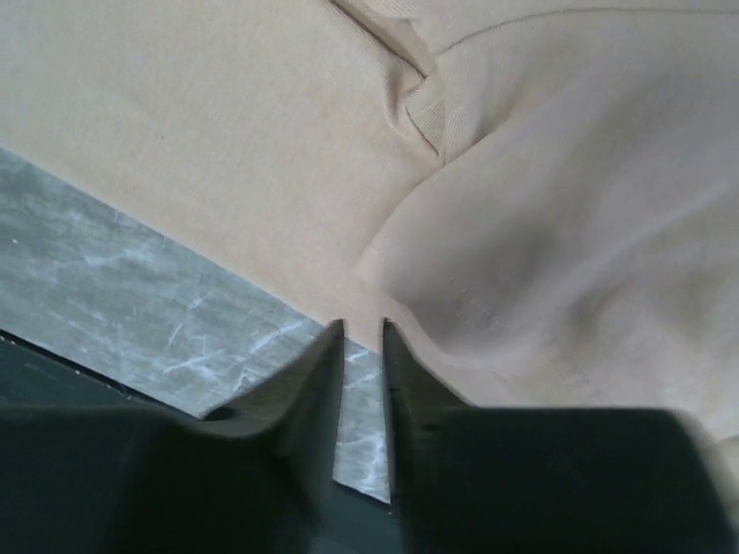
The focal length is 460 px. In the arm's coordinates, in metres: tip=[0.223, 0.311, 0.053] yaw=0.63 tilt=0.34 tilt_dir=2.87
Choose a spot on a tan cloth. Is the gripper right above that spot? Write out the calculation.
Tan cloth: pixel (560, 264)
Spot straight below the gripper: (387, 264)
Offset right in the picture ≈ 0.065 m
Offset up in the picture ≈ 0.007 m
Picture right, in the arm's axes = (cos(yaw), sin(yaw)) = (cos(0.63), sin(0.63)) = (0.808, 0.589)
Picture up, in the arm's axes = (-sin(yaw), cos(yaw)) = (-0.589, 0.808)
Move = offset right × picture right + offset up × picture up = 0.065 × (0.808, 0.589) + 0.007 × (-0.589, 0.808) = (0.048, 0.044) m
Goal = tip + move = (0.223, 0.311) + (0.048, 0.044) = (0.271, 0.355) m
Length of the move = √(0.048² + 0.044²) = 0.065 m
Lined up (within 0.02 m)? 0.065 ≥ 0.02, so no
